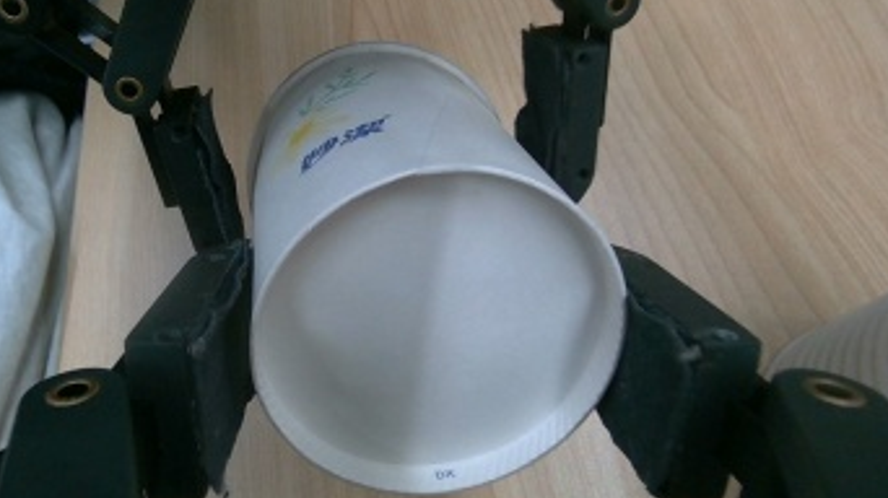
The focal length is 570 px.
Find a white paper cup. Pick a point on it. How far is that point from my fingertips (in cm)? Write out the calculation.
Where the fingertips would meet: pixel (412, 284), depth ~ 11.2 cm
White paper cup: pixel (434, 333), depth ~ 7.9 cm
Ahead = object depth - fingertip depth = 7.9 - 11.2 = -3.3 cm
Right of the fingertips ~ 0.1 cm
Down from the fingertips ~ 0.5 cm
Total distance = sqrt(ahead**2 + right**2 + down**2) = sqrt((-3.3)**2 + 0.1**2 + 0.5**2) = 3.3 cm
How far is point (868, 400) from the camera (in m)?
0.06
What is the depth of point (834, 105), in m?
0.21
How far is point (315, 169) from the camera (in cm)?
7.9
